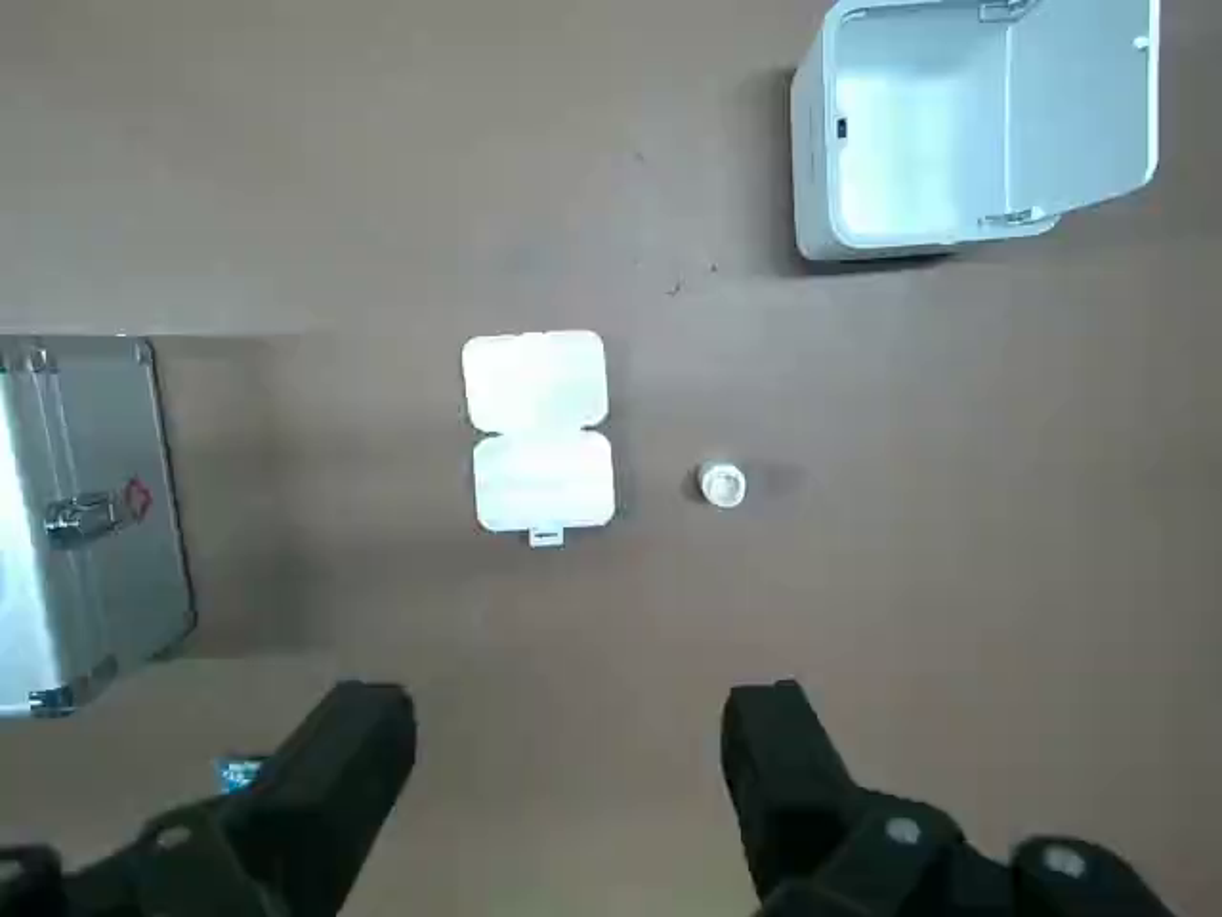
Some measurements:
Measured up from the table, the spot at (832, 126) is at 11.9 cm.
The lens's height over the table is 59.7 cm.
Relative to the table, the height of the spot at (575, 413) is 1.5 cm.
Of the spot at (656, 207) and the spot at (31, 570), the spot at (656, 207) is lower.
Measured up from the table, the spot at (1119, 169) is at 19.4 cm.
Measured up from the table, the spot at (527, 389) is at 1.5 cm.
